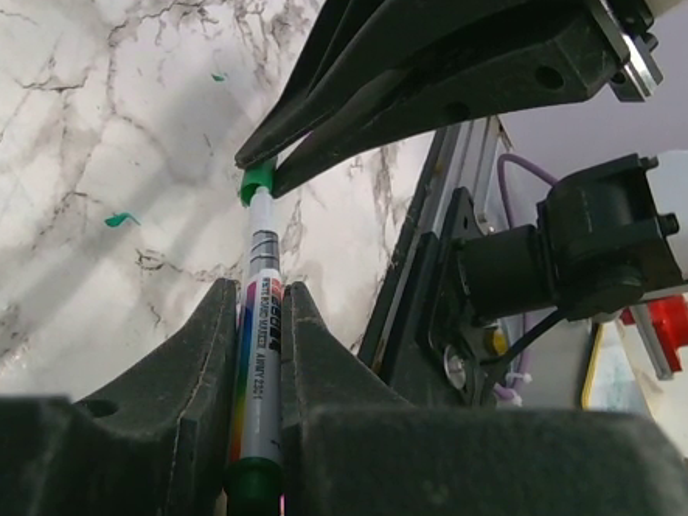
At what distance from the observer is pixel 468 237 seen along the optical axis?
512mm

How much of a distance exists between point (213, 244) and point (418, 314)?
0.191 meters

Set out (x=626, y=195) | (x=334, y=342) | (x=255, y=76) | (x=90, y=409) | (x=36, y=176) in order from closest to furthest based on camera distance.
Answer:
(x=90, y=409)
(x=334, y=342)
(x=36, y=176)
(x=255, y=76)
(x=626, y=195)

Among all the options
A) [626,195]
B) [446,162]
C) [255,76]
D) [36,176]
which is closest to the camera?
[36,176]

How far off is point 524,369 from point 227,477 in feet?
1.594

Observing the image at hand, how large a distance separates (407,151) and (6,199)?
338 mm

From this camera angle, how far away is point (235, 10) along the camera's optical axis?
0.310 m

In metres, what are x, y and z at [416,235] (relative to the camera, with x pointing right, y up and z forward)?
(0.052, 0.017, 0.447)

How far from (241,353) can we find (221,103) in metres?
0.186

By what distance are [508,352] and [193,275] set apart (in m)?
0.278

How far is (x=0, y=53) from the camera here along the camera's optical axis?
0.601 ft

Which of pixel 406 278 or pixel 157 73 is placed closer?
pixel 157 73

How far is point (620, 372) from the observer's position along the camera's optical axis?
0.889m

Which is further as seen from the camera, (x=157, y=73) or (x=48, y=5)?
(x=157, y=73)

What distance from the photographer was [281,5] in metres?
0.356

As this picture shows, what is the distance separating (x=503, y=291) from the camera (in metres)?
0.444

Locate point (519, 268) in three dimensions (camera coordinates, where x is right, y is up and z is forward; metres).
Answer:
(0.121, -0.006, 0.436)

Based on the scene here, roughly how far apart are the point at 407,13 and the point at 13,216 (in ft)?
0.430

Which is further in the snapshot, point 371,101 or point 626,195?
point 626,195

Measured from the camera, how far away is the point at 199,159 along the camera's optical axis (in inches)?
10.09

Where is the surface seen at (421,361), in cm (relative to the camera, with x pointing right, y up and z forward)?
(4.8, -6.5, 39.4)

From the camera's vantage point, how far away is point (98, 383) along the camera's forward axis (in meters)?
0.189

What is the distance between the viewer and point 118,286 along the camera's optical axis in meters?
0.204
